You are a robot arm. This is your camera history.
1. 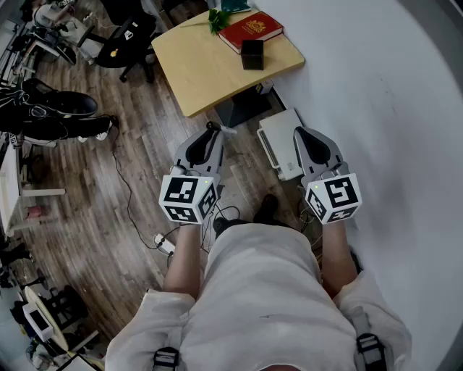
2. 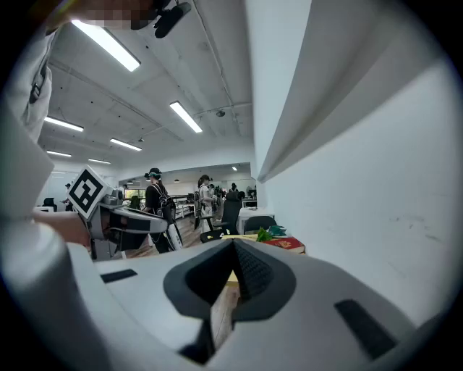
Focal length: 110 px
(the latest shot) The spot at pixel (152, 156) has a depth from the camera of 13.8 feet.
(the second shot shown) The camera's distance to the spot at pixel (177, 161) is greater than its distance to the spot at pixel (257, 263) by 13.4 feet.
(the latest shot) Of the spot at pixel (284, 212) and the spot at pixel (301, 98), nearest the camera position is the spot at pixel (301, 98).
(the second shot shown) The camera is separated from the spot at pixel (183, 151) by 13.6 feet.
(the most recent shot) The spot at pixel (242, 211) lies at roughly 6.7 feet from the camera.
